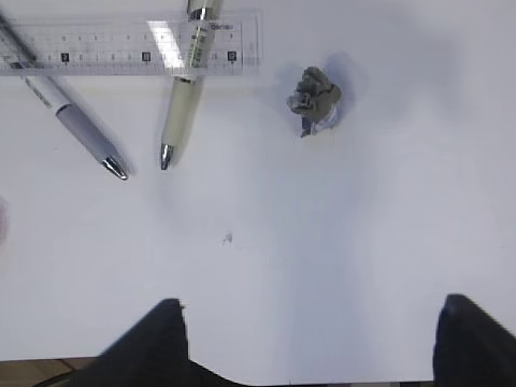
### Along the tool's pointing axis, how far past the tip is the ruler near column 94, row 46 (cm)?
Around 22.2 cm.

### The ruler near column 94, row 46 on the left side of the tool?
Yes.

